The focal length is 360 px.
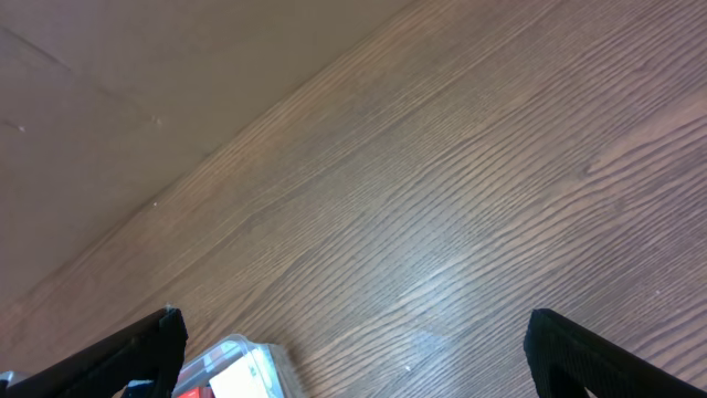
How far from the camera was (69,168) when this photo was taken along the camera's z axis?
1.602ft

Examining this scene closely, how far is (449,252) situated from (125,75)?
445mm

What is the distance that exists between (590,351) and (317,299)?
1.390 feet

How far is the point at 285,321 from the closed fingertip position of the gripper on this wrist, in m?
0.410

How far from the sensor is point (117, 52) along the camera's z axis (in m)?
0.402

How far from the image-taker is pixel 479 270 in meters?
0.419

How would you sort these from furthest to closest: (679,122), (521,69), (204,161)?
(204,161), (521,69), (679,122)

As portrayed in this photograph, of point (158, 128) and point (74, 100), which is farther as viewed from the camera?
point (158, 128)

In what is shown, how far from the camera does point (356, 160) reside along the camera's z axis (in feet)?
1.703

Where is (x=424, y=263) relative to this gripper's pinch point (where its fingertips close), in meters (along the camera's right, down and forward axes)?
(0.092, 0.047, 0.346)

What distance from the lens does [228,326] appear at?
0.498 meters

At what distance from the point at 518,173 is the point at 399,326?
0.238 meters

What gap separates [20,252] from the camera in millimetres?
564

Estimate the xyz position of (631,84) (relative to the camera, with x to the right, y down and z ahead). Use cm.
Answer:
(34.2, -13.7, 43.2)

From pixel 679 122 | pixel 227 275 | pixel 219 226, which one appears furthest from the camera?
pixel 219 226

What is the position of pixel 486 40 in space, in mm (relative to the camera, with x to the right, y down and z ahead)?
(197, -227, 516)

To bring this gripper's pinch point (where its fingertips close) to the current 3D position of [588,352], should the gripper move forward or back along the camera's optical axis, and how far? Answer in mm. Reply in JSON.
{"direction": "back", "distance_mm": 25}

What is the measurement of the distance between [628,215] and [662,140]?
97 millimetres

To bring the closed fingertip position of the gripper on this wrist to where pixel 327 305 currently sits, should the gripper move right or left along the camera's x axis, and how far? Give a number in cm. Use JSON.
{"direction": "left", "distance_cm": 2.9}

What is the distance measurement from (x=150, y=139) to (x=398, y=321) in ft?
1.408

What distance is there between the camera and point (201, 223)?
1.876 feet

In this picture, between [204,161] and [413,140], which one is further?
[204,161]

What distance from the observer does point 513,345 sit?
38.3cm

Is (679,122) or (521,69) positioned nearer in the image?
(679,122)

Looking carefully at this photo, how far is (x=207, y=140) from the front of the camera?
581 mm

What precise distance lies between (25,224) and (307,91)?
1.536 feet

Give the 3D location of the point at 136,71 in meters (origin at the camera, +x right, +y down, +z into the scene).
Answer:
(-0.259, -0.152, 0.430)
